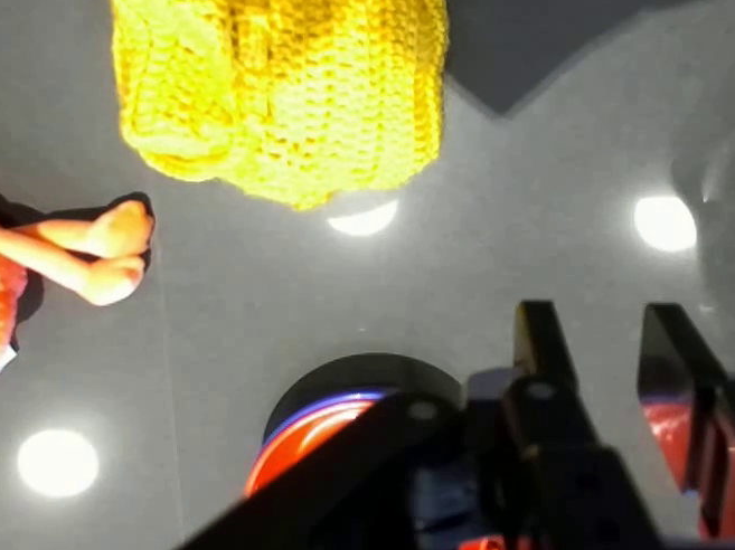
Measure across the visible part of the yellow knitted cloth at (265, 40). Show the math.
Real size ≈ 16.4 cm
Opposite edges: (113, 40), (446, 40)
Size in the image = 446 − 113 = 333 px
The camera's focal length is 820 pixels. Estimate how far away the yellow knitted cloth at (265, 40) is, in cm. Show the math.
Distance from the camera = focal length × real size ÷ size in the image = 820 × 16.4 ÷ 333 = 40.4 cm
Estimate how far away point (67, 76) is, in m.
0.422
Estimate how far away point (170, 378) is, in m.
0.481
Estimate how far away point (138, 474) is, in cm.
50.1
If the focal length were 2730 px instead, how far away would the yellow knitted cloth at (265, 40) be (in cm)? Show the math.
Distance from the camera = focal length × real size ÷ size in the image = 2730 × 16.4 ÷ 333 = 134.5 cm
